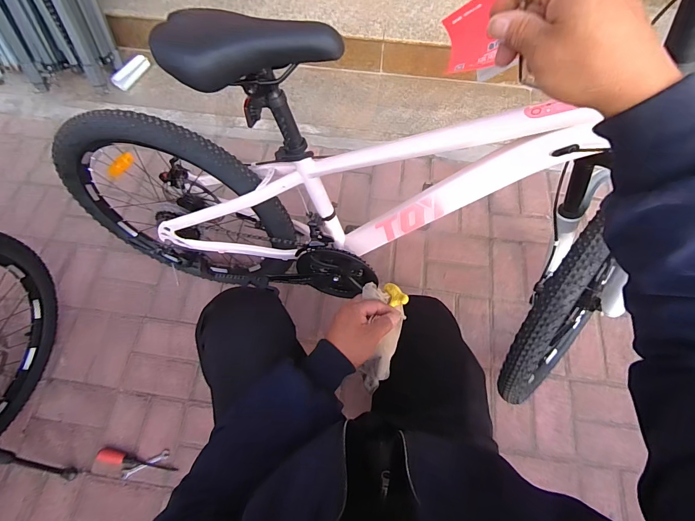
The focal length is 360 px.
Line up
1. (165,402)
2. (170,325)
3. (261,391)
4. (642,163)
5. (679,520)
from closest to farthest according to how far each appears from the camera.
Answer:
1. (679,520)
2. (642,163)
3. (261,391)
4. (165,402)
5. (170,325)

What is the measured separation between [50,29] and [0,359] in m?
1.085

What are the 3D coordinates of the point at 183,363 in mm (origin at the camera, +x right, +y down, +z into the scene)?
(-440, 276, 953)

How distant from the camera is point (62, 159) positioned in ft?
2.395

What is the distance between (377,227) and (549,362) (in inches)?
24.05

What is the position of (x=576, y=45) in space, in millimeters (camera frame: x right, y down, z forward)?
(162, -152, 251)

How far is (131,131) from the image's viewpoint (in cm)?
61.6

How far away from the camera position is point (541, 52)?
0.883ft

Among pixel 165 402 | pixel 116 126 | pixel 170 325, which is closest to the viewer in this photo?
pixel 116 126

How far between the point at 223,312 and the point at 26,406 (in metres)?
0.728

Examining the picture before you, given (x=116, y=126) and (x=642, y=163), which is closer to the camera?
(x=642, y=163)

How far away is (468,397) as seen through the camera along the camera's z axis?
0.586 metres

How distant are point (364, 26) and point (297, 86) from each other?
0.331 meters

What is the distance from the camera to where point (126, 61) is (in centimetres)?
136.6

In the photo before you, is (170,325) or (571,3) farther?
(170,325)

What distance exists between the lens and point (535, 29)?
0.899 ft

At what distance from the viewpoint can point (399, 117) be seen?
1.371 m

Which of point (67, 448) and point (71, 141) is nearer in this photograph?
point (71, 141)

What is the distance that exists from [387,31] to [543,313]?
1192 mm

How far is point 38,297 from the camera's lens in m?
0.886

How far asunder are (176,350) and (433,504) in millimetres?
891

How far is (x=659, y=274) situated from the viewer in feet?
0.867

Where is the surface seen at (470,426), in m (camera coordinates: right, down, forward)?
(0.189, 0.256, 0.546)
